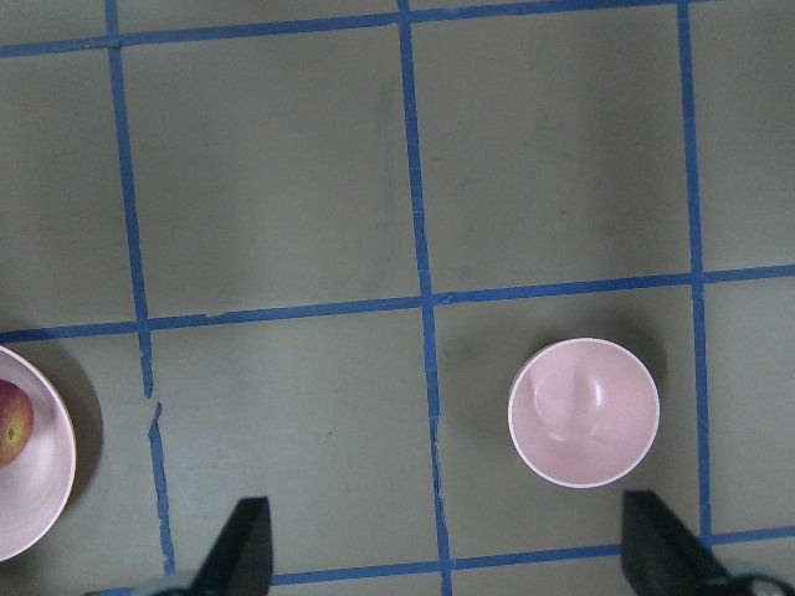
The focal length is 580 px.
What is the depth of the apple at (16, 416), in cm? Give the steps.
Actual size ≈ 5.6 cm
Opposite edges: (16, 386), (16, 457)
Apparent size = 457 − 386 = 71 px
Depth = focal length × actual size / apparent size = 580 × 5.6 / 71 = 45.7 cm
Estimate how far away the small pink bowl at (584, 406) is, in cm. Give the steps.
Actual size ≈ 11.8 cm
Opposite edges: (508, 412), (658, 412)
Apparent size = 658 − 508 = 150 px
Depth = focal length × actual size / apparent size = 580 × 11.8 / 150 = 45.6 cm
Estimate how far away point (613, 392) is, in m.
0.49
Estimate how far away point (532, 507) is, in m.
0.51
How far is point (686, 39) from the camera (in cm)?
49.1
